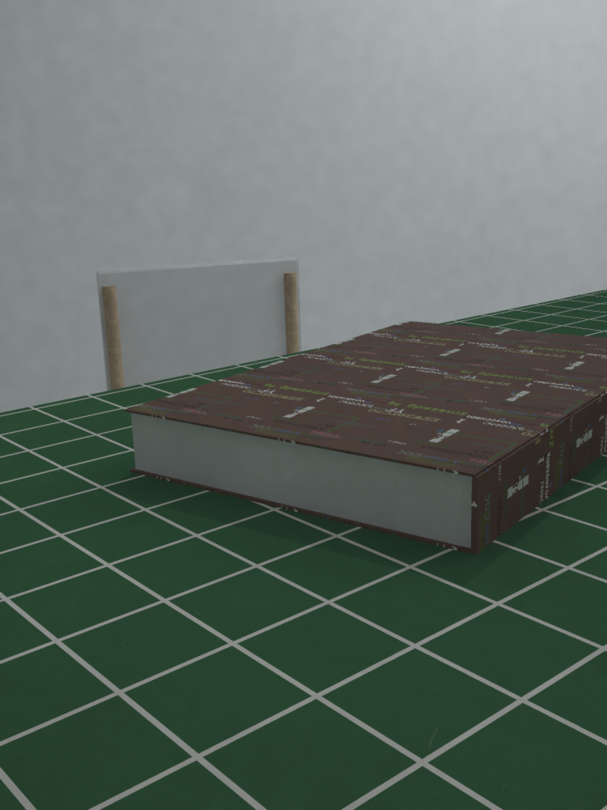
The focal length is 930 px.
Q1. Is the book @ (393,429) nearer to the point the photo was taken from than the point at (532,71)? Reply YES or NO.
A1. YES

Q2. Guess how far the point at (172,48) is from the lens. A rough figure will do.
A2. 2418 mm

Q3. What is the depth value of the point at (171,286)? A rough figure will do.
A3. 1885 mm

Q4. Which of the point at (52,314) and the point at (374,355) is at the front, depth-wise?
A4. the point at (374,355)

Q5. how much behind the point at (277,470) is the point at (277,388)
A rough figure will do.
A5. 69 mm

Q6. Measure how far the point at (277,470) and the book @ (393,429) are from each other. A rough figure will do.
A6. 49 mm

